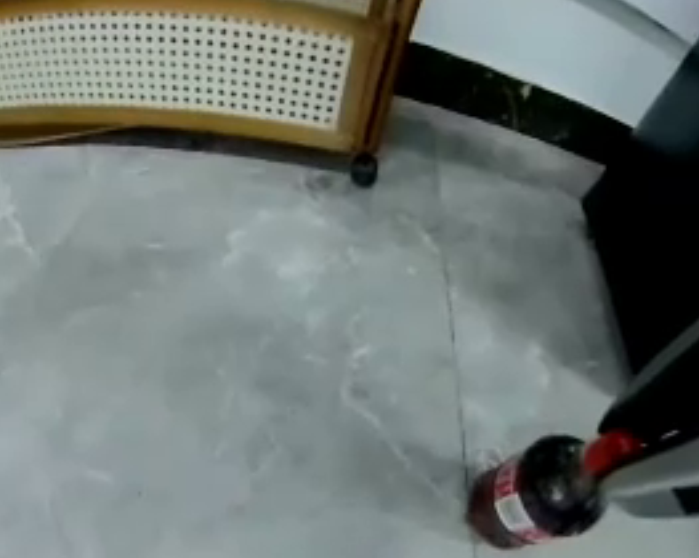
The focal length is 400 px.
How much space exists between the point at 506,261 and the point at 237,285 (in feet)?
1.026

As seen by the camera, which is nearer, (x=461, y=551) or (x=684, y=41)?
(x=461, y=551)

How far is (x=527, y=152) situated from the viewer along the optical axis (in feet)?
2.310

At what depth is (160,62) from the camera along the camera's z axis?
0.435 meters

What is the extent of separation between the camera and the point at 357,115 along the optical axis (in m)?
0.463

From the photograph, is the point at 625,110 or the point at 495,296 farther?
the point at 625,110

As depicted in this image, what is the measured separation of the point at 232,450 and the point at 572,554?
29.9cm

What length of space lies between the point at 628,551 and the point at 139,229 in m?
0.591

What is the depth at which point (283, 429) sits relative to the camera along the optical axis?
31.3 centimetres

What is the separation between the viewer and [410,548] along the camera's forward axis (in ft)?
0.835

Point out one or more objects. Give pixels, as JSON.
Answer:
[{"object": "wooden rack", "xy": [134, 70]}]

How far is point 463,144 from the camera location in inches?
26.27

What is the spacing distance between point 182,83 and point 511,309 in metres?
0.445

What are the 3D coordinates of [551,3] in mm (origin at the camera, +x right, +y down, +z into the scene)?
(289, -470, 568)

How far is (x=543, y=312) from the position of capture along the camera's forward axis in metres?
0.438

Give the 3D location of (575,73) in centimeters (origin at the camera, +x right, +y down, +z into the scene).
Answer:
(37.3, -39.4, 63.6)

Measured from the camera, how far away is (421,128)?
67.4cm

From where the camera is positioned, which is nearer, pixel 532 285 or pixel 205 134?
pixel 532 285
